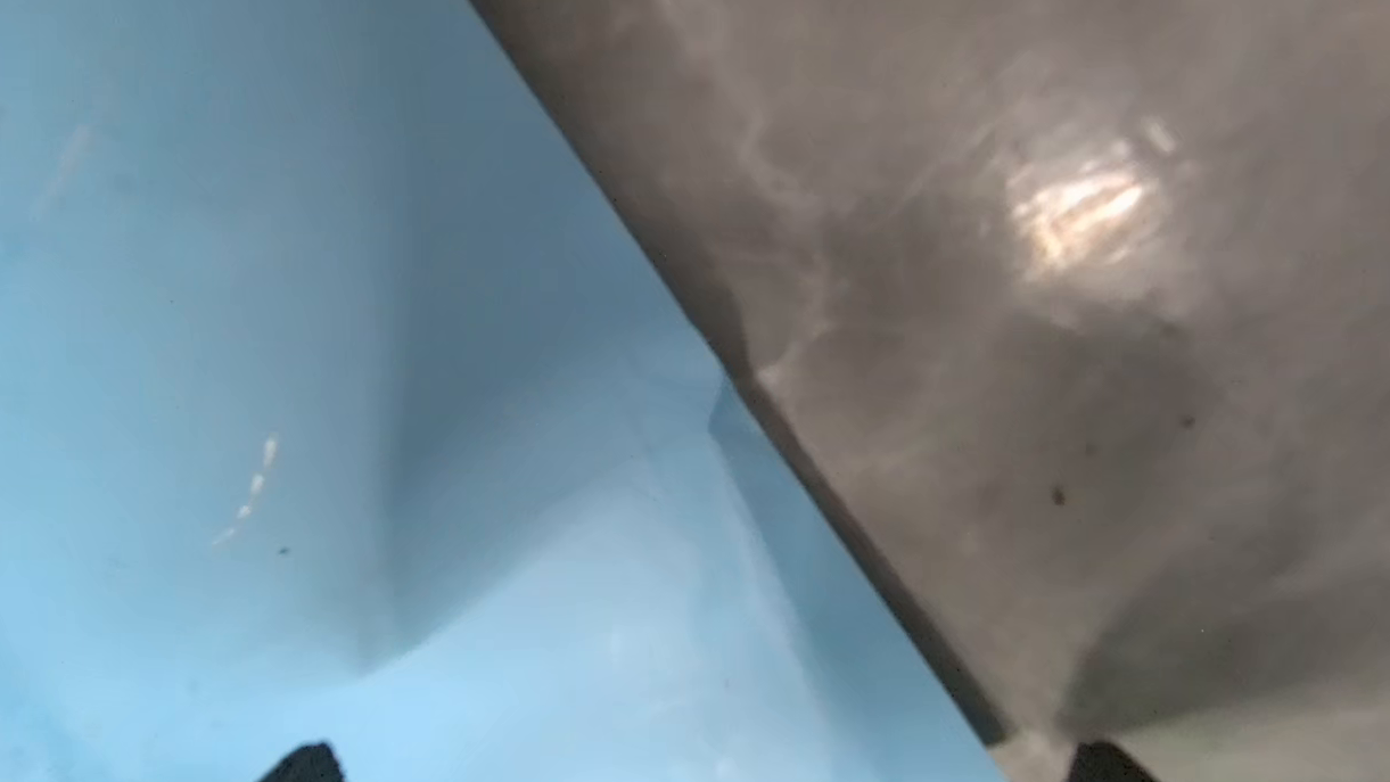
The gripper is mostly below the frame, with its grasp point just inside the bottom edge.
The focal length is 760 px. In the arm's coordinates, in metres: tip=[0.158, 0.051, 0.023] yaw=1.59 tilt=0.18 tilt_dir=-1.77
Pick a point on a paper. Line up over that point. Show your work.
Paper: pixel (30, 219)
Where the gripper would land: (706, 701)
Error right in the picture ≈ -0.077 m
Error up in the picture ≈ 0.061 m
Picture right, in the arm's axes = (cos(yaw), sin(yaw)) = (cos(1.59), sin(1.59)) = (-0.019, 1.000)
Picture up, in the arm's axes = (-sin(yaw), cos(yaw)) = (-1.000, -0.019)
Move = error right × picture right + error up × picture up = -0.077 × (-0.019, 1.000) + 0.061 × (-1.000, -0.019) = (-0.060, -0.078) m
Target = tip + move = (0.158, 0.051) + (-0.060, -0.078) = (0.098, -0.027) m
Distance to move = √((-0.060)² + (-0.078)²) = 0.098 m
Lined up before the move (within 0.02 m)? 0.098 ≥ 0.02, so no
